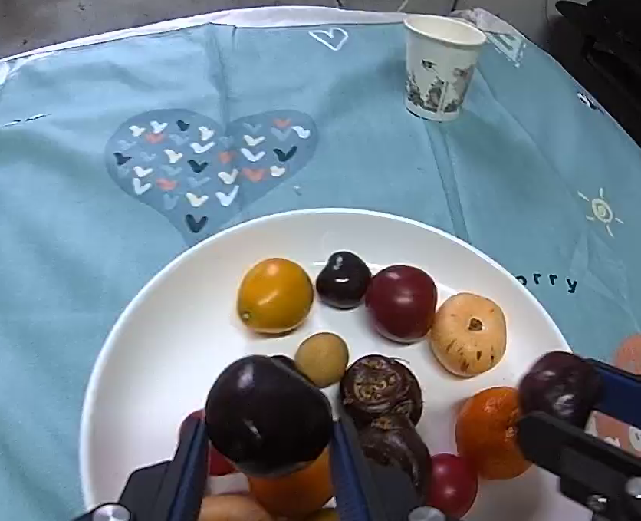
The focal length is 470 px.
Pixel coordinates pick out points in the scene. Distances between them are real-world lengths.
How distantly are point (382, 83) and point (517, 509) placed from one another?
371mm

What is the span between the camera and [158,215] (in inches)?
12.05

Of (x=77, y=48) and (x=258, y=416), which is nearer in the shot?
(x=258, y=416)

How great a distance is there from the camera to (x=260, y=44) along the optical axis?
45.1 centimetres

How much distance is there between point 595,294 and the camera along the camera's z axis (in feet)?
0.987

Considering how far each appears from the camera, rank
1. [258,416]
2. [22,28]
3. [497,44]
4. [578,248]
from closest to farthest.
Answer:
[258,416]
[578,248]
[497,44]
[22,28]

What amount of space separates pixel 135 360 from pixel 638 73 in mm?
1155

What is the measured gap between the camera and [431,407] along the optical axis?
236 mm

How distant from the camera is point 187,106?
1.246 ft

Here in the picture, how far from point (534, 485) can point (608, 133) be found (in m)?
0.381

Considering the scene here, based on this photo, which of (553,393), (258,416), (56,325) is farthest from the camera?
(56,325)

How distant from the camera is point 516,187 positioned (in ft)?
1.182

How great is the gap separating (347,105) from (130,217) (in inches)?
8.28

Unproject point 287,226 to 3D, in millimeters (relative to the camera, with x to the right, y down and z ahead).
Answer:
(-18, -19, 269)

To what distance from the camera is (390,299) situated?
9.37 inches

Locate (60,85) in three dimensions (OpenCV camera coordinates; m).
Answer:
(-0.250, -0.181, 0.393)

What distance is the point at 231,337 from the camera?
0.807 ft

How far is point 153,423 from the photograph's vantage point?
0.208 m

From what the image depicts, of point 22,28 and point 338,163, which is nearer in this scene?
point 338,163

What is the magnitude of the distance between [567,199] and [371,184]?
17.1cm

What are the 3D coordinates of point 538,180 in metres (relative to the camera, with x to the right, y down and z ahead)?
(0.186, -0.071, 0.368)

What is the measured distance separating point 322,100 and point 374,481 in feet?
1.172
